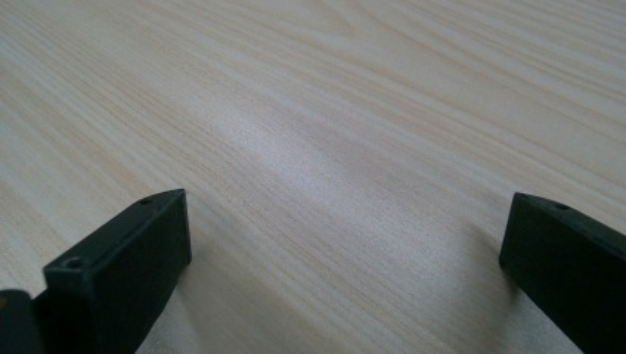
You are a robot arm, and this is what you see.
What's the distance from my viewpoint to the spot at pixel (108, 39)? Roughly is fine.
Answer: Relative to the camera, the spot at pixel (108, 39) sits at a depth of 141 mm.
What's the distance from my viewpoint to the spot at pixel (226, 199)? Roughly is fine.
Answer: Relative to the camera, the spot at pixel (226, 199) sits at a depth of 106 mm.
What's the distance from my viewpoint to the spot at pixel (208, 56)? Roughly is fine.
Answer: Relative to the camera, the spot at pixel (208, 56) sits at a depth of 136 mm.
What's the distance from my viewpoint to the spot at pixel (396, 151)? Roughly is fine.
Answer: Relative to the camera, the spot at pixel (396, 151) sits at a depth of 115 mm.
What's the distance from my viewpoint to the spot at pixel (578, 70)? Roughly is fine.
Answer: Relative to the camera, the spot at pixel (578, 70) sits at a depth of 133 mm.
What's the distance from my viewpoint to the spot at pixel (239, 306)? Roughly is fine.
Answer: Relative to the camera, the spot at pixel (239, 306) sits at a depth of 91 mm.
